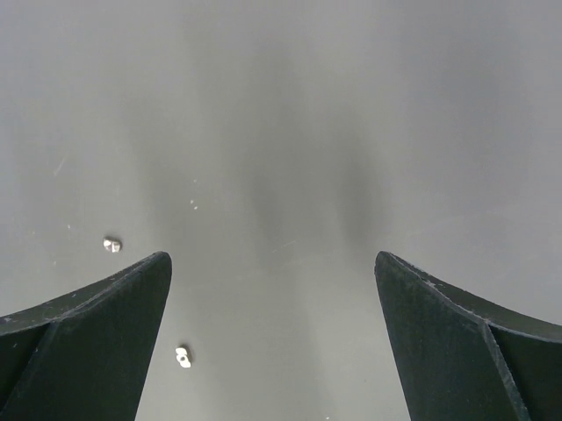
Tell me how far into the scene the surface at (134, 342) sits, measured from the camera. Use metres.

0.11 m

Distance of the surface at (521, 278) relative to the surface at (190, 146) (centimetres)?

23 cm

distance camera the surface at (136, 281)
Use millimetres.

113 mm

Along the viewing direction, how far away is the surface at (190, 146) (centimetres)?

24 cm

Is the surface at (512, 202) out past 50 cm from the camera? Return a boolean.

false

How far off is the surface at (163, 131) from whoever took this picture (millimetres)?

246 mm

